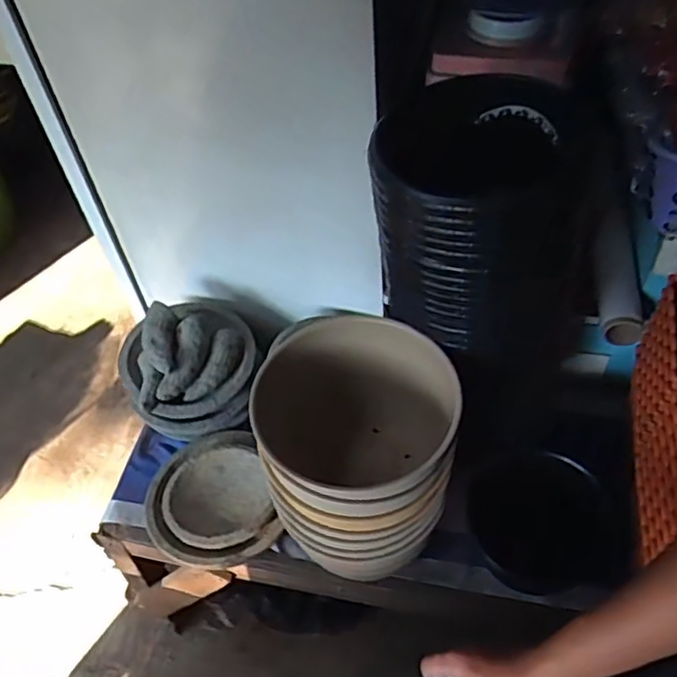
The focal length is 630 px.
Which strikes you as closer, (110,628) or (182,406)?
(182,406)

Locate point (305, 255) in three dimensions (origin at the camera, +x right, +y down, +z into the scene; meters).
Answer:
(-0.064, -0.160, 1.214)

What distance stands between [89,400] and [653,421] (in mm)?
1432

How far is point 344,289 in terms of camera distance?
1272 millimetres

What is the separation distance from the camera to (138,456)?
1.134m

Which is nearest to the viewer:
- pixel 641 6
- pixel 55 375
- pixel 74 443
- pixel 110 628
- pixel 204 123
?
pixel 641 6

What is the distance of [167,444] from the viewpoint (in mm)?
1149

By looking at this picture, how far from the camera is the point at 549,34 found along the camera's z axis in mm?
874

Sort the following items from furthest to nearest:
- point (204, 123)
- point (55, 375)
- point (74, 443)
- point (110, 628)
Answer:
point (55, 375)
point (74, 443)
point (110, 628)
point (204, 123)

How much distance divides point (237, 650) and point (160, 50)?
1188mm

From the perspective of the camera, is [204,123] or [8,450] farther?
[8,450]

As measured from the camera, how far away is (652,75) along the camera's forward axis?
83.1cm

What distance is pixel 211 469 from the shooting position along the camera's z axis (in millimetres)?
1029

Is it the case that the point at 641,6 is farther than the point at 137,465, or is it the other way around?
the point at 137,465

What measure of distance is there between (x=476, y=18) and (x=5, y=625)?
1525 millimetres

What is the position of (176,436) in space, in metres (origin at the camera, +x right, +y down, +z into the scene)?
(-0.282, 0.172, 1.101)

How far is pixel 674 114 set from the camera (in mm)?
820

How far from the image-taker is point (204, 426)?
3.507 feet

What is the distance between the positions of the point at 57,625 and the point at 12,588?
0.511 ft

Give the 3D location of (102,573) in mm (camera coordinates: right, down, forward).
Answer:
(-532, 530, 1424)

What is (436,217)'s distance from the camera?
0.621m

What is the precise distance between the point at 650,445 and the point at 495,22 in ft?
1.940

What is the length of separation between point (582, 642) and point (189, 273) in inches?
35.59
